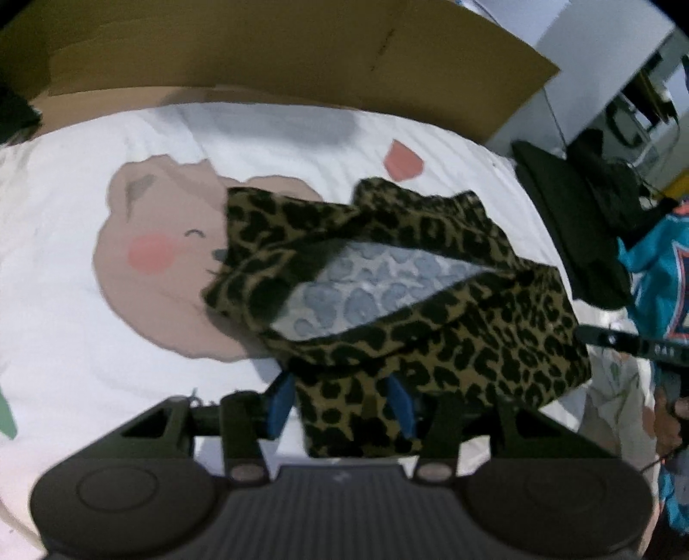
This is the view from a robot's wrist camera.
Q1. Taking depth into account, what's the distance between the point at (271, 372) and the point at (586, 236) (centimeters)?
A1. about 48.2 cm

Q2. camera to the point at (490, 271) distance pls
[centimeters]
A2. about 23.1 cm

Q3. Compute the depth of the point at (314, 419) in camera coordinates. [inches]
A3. about 6.9 in

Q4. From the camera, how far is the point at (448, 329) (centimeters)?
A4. about 21.9 cm

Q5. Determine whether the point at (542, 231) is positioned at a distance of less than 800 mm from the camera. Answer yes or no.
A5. yes

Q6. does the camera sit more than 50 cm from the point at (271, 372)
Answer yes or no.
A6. no

